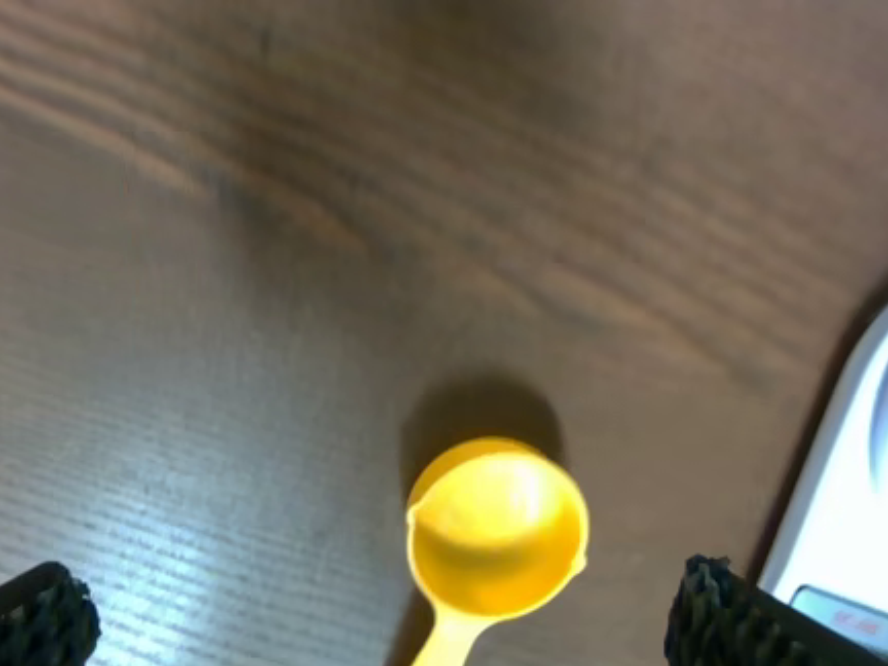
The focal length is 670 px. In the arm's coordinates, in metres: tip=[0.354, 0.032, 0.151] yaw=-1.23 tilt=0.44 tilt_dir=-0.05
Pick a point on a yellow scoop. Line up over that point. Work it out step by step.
Yellow scoop: at (498, 510)
Where the gripper would land: (311, 435)
Error right in the picture ~ 0.072 m
Error up in the picture ~ -0.030 m
Picture right, in the arm's axes = (cos(yaw), sin(yaw)) = (cos(-1.23), sin(-1.23)) = (0.334, -0.942)
Picture up, in the arm's axes = (-sin(yaw), cos(yaw)) = (0.942, 0.334)
Move = error right * picture right + error up * picture up = 0.072 * (0.334, -0.942) + (-0.030) * (0.942, 0.334) = (-0.004, -0.078) m
Target = tip + move = (0.354, 0.032) + (-0.004, -0.078) = (0.350, -0.046) m
Length of the move = sqrt((-0.004)**2 + (-0.078)**2) = 0.078 m
Lined up to begin with (within 0.02 m)? 0.078 >= 0.02, so no
